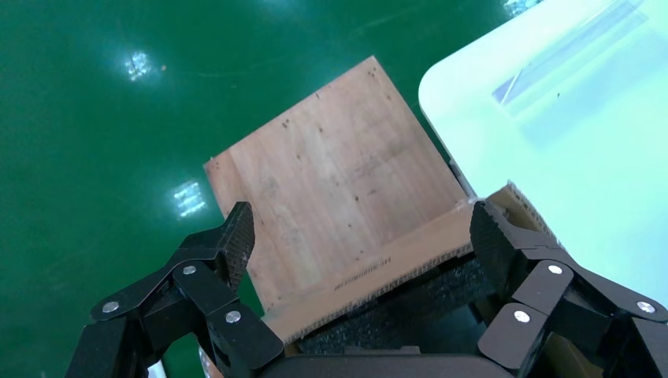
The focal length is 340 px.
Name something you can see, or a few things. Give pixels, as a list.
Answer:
- bench (567, 181)
- brown board (338, 181)

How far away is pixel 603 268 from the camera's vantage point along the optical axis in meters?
0.368
